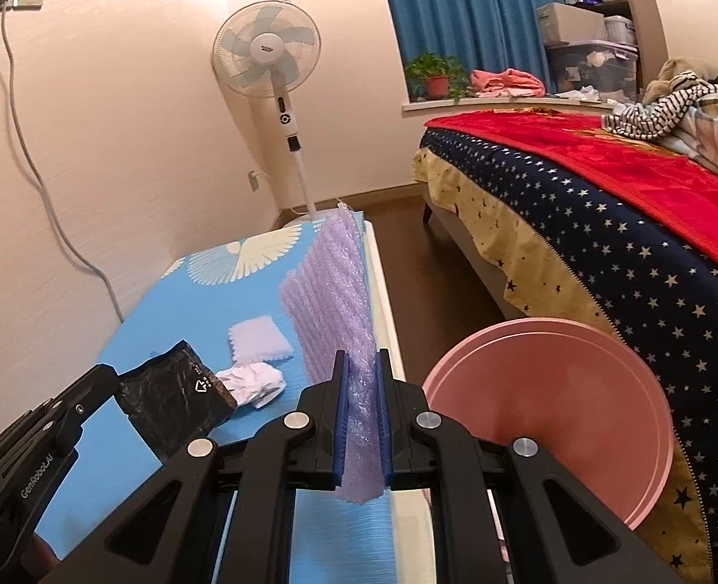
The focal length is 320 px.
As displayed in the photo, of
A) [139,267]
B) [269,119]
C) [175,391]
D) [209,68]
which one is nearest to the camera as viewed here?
[175,391]

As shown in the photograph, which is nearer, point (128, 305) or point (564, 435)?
point (564, 435)

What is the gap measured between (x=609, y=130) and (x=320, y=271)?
86.4cm

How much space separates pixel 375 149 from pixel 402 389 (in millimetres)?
1568

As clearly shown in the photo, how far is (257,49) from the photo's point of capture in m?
0.872

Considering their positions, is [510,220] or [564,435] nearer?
[564,435]

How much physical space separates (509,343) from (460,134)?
580 millimetres

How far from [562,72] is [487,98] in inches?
40.80

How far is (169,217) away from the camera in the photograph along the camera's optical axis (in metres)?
0.655

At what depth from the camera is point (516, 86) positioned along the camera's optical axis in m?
1.291

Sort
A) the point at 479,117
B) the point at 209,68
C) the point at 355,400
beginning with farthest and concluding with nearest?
1. the point at 209,68
2. the point at 479,117
3. the point at 355,400

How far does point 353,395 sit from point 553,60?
2.691m

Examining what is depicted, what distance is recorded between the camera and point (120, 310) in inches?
17.92

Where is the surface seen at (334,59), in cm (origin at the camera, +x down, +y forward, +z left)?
(-110.2, 119.5, 11.6)

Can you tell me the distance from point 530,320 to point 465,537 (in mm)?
305

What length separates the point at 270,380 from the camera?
0.288 metres

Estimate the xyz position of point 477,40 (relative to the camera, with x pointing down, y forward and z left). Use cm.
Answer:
(-176.2, 155.9, -83.3)

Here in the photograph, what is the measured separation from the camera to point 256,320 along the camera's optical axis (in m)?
0.380

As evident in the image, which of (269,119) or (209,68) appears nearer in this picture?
(209,68)

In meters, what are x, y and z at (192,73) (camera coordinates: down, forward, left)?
(-0.728, 0.756, 0.563)

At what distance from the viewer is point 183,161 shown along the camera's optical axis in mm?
730

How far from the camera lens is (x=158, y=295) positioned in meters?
0.526

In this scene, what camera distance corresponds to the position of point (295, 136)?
4.040 feet
